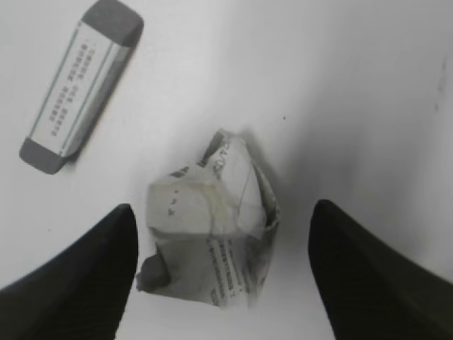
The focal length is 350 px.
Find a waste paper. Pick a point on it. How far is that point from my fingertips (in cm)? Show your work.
Where the fingertips would meet: at (224, 229), depth ≈ 12.1 cm
Waste paper: at (213, 234), depth ≈ 10.5 cm
Forward = object depth − fingertip depth = 10.5 − 12.1 = -1.6 cm
Right of the fingertips ≈ -0.3 cm
Down from the fingertips ≈ -0.2 cm
Distance = √(forward² + right² + down²) = √((-1.6)² + (-0.3)² + (-0.2)²) = 1.6 cm
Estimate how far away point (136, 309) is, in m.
0.149
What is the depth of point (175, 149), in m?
0.129
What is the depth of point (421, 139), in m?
0.124
